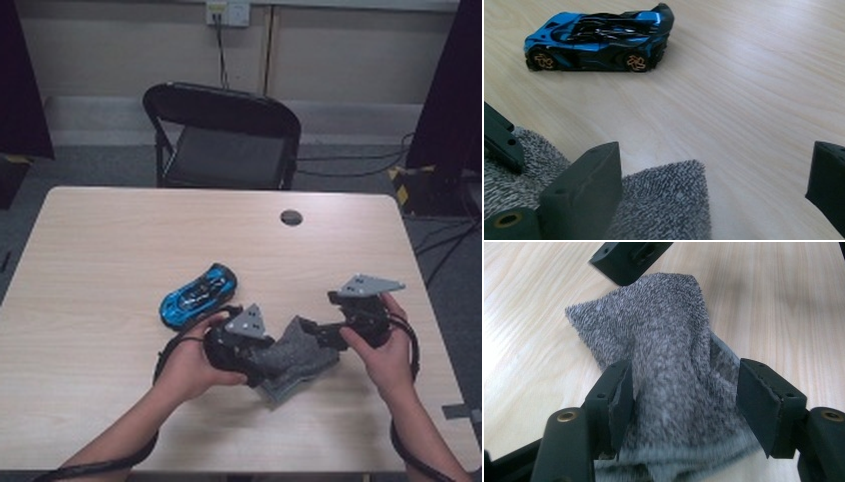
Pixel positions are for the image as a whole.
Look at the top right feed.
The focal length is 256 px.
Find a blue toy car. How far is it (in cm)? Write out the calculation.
Location: (598, 38)
Opposite edges: (524, 48), (668, 36)
Apparent span = sqrt((668 - 524)**2 + (48 - 36)**2) = 144 px
Actual span ~ 13.5 cm
Distance from the camera = focal length * actual span / apparent span = 256 * 13.5 / 144 = 24.0 cm
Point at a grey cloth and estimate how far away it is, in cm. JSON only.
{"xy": [661, 234], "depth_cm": 10.3}
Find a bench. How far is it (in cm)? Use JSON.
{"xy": [774, 98], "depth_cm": 21.2}
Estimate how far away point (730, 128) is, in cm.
19.5
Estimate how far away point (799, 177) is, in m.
0.169
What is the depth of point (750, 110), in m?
0.206
